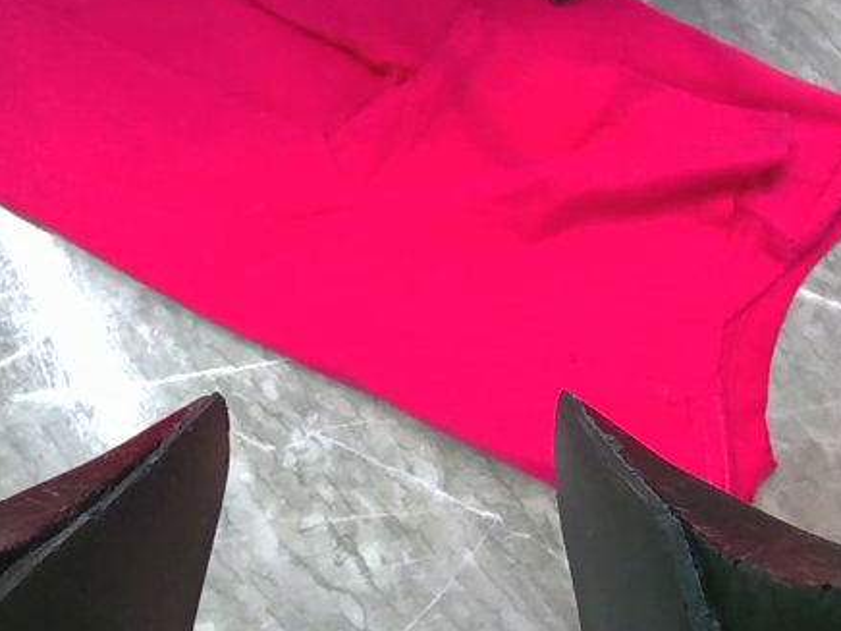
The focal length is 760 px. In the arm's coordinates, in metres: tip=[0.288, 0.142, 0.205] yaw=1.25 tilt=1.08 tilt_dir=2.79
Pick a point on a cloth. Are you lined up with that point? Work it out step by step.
Cloth: at (290, 89)
Going straight down, the gripper lands at: (388, 452)
Error right in the picture ~ -0.049 m
Error up in the picture ~ 0.171 m
Picture right, in the arm's axes = (cos(yaw), sin(yaw)) = (cos(1.25), sin(1.25)) = (0.315, 0.949)
Picture up, in the arm's axes = (-sin(yaw), cos(yaw)) = (-0.949, 0.315)
Move = error right * picture right + error up * picture up = -0.049 * (0.315, 0.949) + 0.171 * (-0.949, 0.315) = (-0.178, 0.007) m
Target = tip + move = (0.288, 0.142) + (-0.178, 0.007) = (0.110, 0.149) m
Distance to move = sqrt((-0.178)**2 + 0.007**2) = 0.178 m
Lined up (within 0.02 m)? 0.178 >= 0.02, so no
